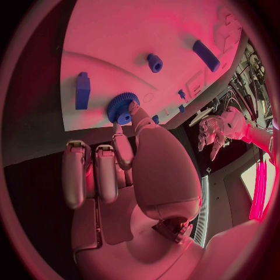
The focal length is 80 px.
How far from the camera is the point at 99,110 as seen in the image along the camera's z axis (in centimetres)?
11.3

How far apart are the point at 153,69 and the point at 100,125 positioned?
12.9 cm

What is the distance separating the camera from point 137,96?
0.428ft

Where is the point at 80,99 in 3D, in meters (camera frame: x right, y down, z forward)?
(-0.052, -0.029, 0.055)

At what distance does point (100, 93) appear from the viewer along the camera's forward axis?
0.289 feet

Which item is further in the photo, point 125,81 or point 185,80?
point 185,80

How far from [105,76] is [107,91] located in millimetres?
21

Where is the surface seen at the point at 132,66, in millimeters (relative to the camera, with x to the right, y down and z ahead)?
(-6, -60, 68)

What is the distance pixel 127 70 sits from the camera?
70mm

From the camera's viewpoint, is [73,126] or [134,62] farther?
[73,126]

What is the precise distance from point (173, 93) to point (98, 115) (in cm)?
16.8

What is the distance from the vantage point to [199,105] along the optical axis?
0.415m

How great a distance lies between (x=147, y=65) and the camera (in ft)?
0.237

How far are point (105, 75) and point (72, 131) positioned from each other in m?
0.112

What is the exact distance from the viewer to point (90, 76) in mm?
64

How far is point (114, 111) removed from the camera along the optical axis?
0.376ft

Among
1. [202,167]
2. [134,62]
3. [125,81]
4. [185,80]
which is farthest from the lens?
[202,167]

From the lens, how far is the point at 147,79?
91mm

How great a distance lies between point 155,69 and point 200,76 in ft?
0.527

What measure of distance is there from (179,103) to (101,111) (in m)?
0.241

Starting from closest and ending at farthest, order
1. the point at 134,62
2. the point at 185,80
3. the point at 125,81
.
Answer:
the point at 134,62
the point at 125,81
the point at 185,80

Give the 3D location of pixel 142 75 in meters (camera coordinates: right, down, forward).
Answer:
(0.006, -0.062, 0.083)

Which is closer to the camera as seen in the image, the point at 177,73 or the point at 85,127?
the point at 177,73
